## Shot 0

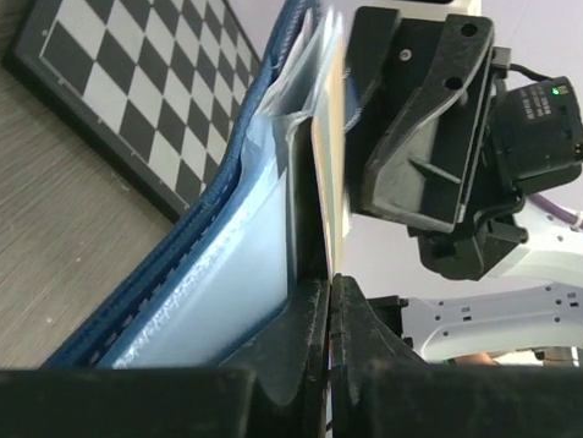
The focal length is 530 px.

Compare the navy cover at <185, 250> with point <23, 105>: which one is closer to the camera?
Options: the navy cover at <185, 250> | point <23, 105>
the navy cover at <185, 250>
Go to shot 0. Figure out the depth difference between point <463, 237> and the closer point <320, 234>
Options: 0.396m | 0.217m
0.217m
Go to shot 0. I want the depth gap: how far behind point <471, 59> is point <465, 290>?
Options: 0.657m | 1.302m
0.657m
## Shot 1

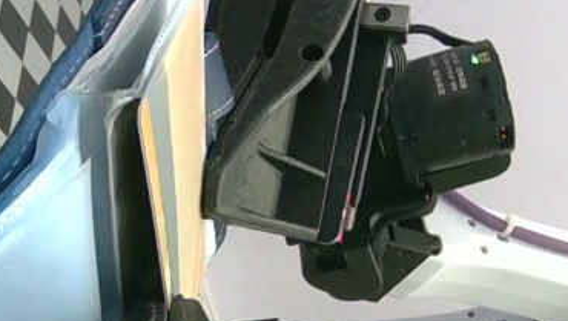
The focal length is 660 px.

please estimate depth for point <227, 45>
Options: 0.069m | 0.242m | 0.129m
0.242m
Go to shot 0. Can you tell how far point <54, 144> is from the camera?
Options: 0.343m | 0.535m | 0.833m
0.343m
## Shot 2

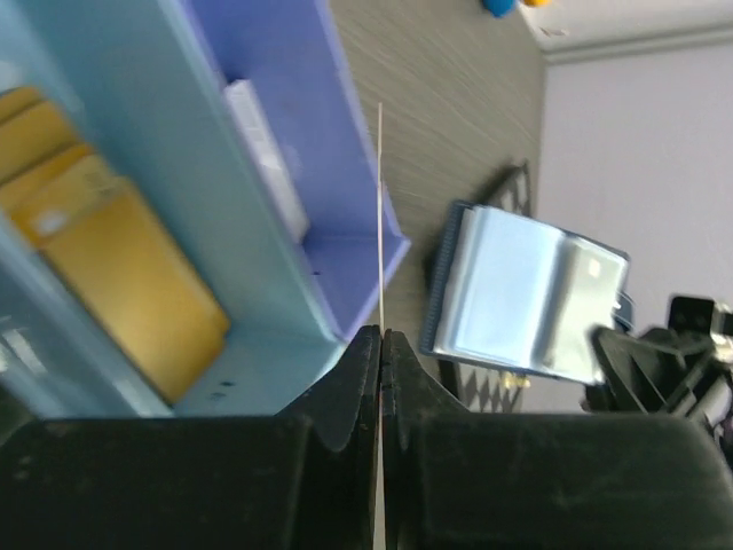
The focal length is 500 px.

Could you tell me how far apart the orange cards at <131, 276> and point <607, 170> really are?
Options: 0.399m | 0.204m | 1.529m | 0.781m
0.781m
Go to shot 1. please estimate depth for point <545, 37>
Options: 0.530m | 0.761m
0.761m
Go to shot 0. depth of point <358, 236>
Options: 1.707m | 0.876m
0.876m
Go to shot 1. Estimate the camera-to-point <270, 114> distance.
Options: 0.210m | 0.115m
0.210m
